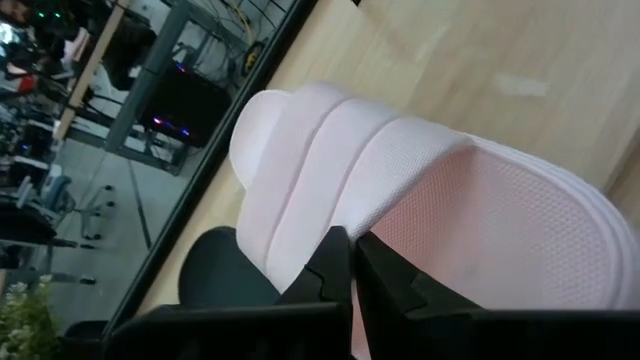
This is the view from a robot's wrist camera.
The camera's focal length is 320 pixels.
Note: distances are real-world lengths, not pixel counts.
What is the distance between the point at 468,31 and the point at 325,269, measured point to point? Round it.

Around 17 cm.

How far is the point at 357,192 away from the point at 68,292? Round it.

Around 445 cm.

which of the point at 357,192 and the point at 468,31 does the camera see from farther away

The point at 468,31.

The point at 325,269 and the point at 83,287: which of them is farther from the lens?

The point at 83,287.

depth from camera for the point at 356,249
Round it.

Around 9 cm.

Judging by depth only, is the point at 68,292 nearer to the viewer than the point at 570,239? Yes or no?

No.

